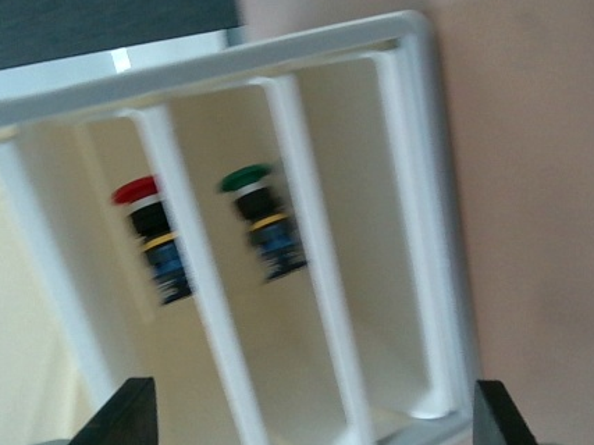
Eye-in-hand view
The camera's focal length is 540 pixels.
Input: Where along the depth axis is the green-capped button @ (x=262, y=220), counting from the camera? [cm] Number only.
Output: 36.3
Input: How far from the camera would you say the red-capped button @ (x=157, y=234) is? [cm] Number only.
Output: 33.2
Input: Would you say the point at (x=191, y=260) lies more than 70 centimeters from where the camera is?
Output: no
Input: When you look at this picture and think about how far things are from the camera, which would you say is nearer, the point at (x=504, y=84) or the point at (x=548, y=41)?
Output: point at (x=548, y=41)
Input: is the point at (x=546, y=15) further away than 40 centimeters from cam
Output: no
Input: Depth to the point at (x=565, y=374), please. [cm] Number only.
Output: 26.9
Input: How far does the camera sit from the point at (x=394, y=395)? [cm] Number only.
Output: 40.9
